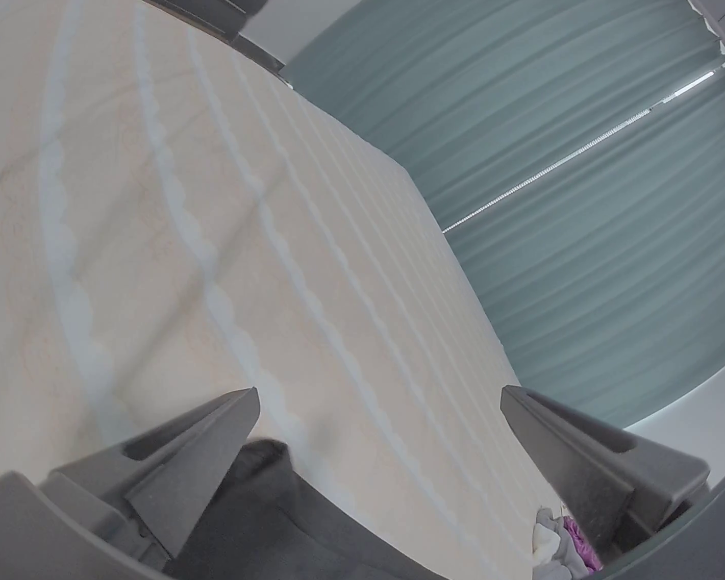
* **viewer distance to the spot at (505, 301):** 1.31 m
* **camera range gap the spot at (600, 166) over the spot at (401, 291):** 0.55 m
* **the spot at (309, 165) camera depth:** 0.32 m
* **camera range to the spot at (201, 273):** 0.14 m
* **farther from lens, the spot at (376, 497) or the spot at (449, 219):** The spot at (449, 219)
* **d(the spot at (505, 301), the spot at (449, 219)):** 0.54 m
